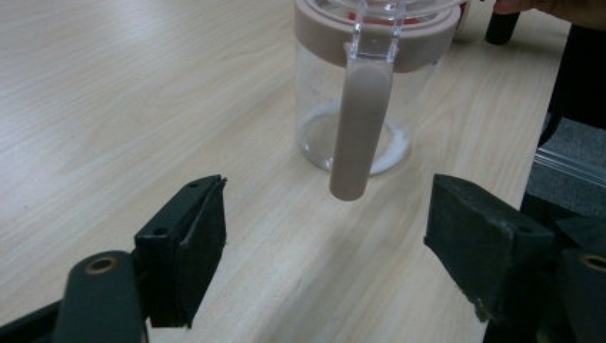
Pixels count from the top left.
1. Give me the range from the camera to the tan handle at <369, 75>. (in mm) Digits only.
117
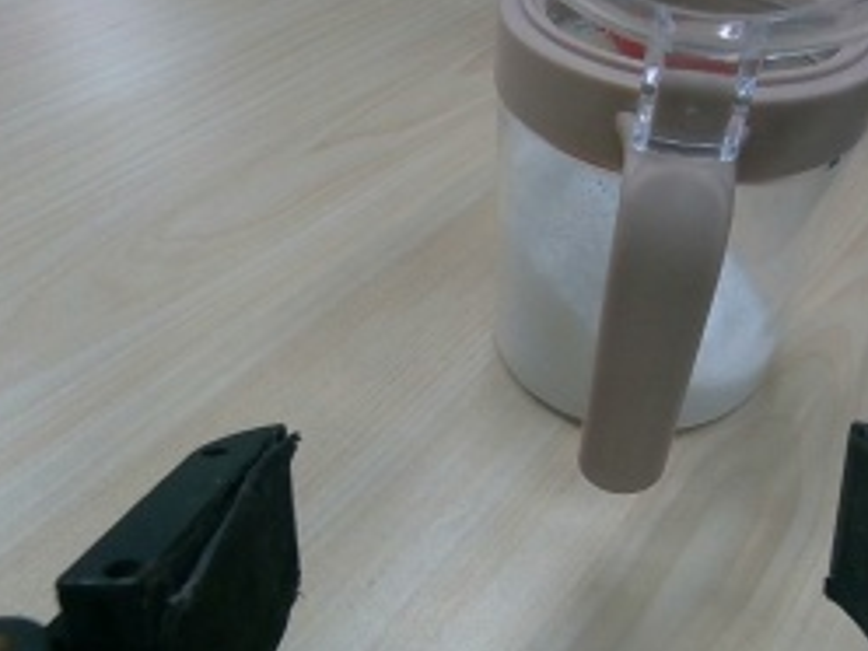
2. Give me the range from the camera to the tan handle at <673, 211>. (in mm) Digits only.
120
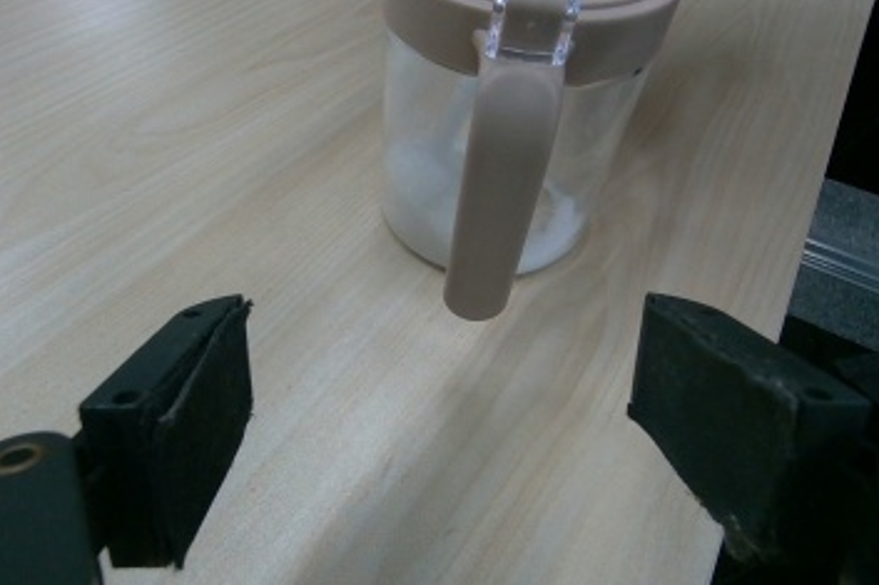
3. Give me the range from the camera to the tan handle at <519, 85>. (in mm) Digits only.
111
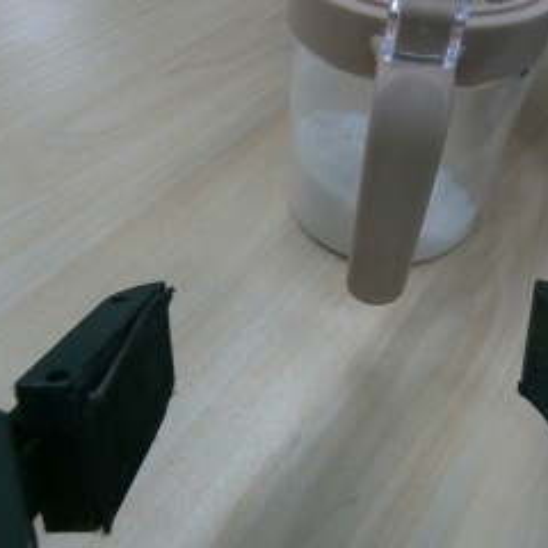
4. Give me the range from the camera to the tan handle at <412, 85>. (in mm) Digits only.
110
